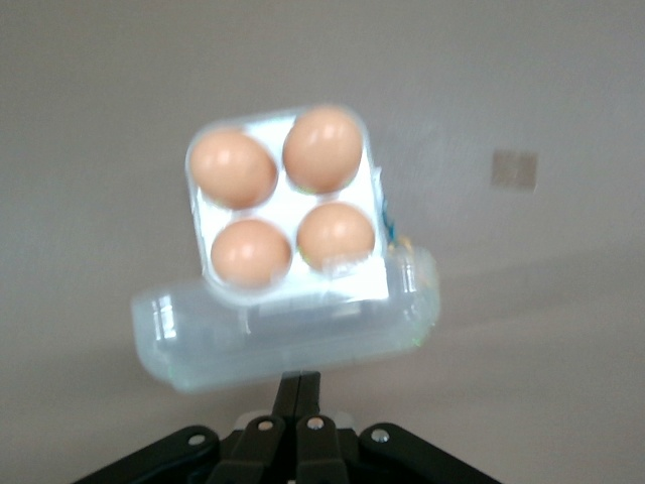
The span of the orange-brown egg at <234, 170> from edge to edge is 4.3 cm.
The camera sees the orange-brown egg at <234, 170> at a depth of 19.1 cm.
